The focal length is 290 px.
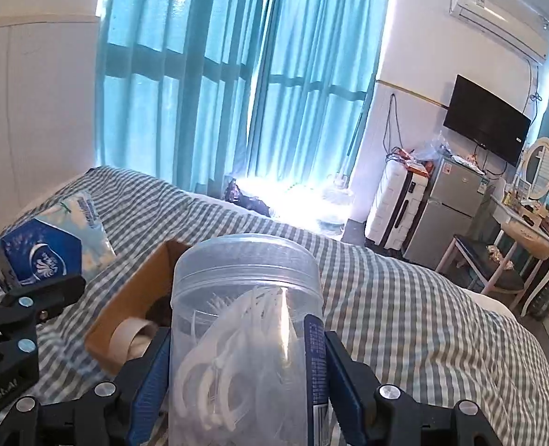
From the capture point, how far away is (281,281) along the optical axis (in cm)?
10.0

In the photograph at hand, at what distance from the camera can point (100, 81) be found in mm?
770

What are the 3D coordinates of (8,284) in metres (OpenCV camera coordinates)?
(-0.137, 0.027, 0.099)

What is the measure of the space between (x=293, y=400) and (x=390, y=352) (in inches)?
12.66

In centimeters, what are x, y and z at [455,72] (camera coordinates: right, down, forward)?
(137.8, -117.9, 164.4)

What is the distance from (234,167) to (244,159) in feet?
0.633

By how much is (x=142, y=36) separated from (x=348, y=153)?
1804 mm

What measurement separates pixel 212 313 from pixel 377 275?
42.7cm

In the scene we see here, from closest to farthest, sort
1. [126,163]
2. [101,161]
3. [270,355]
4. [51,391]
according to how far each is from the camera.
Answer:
1. [270,355]
2. [51,391]
3. [101,161]
4. [126,163]

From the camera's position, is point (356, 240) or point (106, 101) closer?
point (106, 101)

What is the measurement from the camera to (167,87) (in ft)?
3.922

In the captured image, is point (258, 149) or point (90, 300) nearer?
point (90, 300)

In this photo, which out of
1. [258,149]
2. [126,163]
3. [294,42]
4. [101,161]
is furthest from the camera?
[258,149]

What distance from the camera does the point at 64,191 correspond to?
61.5 centimetres

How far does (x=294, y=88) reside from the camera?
2192 millimetres

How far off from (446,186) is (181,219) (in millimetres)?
1747

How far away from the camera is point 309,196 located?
2054 mm

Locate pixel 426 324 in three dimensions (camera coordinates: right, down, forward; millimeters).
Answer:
(230, 142, 366)

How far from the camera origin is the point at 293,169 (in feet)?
8.153

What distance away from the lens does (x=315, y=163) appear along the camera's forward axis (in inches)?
95.28

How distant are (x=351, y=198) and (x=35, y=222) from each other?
1.839 metres

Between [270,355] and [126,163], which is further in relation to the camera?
[126,163]

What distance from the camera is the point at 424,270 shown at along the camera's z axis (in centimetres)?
50.8
